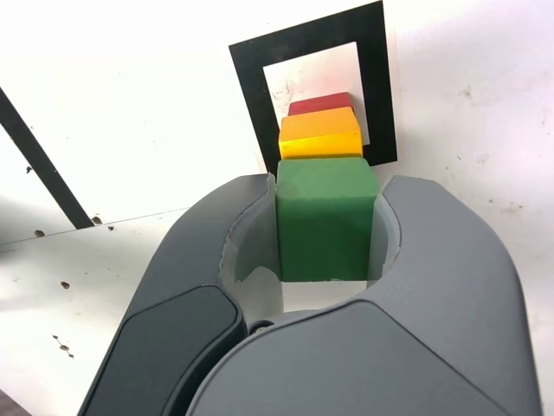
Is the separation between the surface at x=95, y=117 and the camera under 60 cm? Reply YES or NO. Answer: YES
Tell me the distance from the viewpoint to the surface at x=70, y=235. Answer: 31.6 cm
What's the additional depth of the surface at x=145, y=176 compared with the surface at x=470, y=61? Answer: 6.3 cm
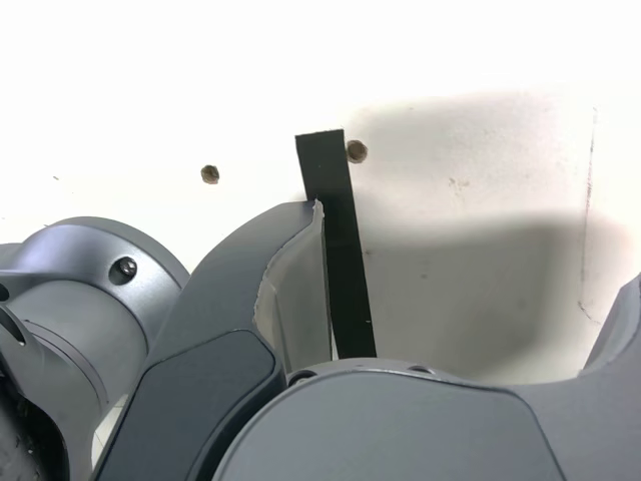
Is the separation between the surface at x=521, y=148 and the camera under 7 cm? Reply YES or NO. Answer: NO
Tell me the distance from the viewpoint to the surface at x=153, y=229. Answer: 18.8 cm
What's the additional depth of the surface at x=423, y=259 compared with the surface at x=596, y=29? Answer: 4.4 cm
